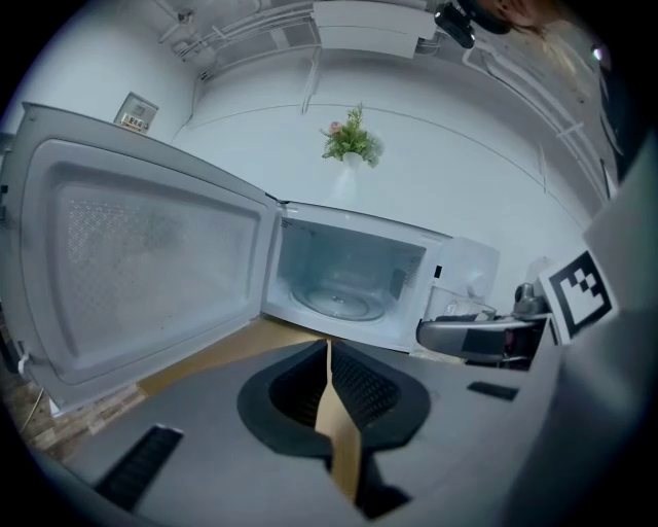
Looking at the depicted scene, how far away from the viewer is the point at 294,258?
0.466 metres

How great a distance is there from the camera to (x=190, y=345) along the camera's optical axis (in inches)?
6.19

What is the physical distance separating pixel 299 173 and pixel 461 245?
77.1 cm

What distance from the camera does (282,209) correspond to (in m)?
0.289

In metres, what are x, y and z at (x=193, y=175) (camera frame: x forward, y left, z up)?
(0.121, 0.141, 0.093)

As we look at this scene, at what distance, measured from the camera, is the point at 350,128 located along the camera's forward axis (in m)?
0.342

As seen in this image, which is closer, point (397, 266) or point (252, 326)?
point (252, 326)

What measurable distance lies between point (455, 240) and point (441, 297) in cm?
10.4

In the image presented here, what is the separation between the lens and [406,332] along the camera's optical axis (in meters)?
0.269

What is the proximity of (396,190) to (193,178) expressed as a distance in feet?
2.609

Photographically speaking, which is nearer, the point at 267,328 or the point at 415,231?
the point at 415,231

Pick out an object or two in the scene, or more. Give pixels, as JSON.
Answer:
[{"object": "glass turntable", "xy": [334, 302]}]

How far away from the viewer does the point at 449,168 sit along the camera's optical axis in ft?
2.083

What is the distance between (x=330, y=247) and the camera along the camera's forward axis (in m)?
0.543

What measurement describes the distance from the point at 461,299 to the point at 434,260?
8.2 centimetres

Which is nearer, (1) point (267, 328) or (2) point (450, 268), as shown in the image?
(2) point (450, 268)

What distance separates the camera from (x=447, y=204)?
64.3cm

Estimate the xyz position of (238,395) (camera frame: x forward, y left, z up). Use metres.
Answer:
(0.045, 0.035, -0.053)
